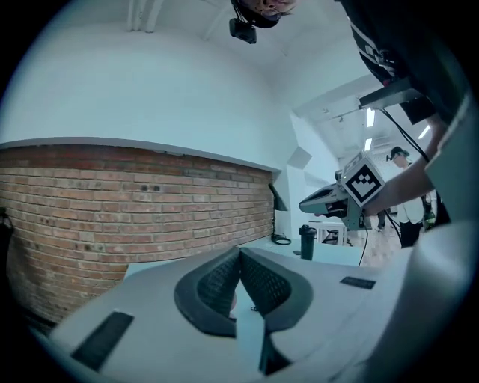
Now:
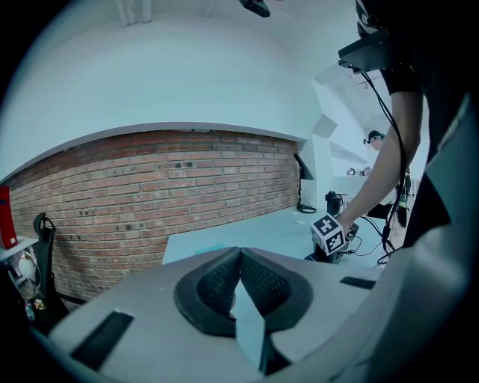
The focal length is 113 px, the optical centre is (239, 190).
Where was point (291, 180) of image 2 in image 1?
[265, 210]
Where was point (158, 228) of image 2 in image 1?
[118, 254]
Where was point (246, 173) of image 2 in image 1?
[218, 202]
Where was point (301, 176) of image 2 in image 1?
[275, 207]
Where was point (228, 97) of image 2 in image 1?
[206, 123]
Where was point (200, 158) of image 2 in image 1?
[169, 183]
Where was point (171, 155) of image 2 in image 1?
[138, 175]
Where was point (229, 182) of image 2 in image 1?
[198, 210]
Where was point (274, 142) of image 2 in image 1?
[249, 171]
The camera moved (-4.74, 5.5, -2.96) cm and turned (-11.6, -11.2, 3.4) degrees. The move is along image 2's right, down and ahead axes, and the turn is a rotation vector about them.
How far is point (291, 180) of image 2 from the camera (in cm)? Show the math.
In image 1: (265, 210)
Lens distortion: small
Without the rotation = (265, 210) rotated by (11.6, 11.2, -3.4) degrees = (290, 185)
Disparity in y = 185 - 180 = 5 px, too small to triangulate
Estimated depth ≈ 106.1 cm
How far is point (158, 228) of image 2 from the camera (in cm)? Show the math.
In image 1: (118, 254)
Lens distortion: too large to triangulate
Estimated depth ≈ 60.5 cm
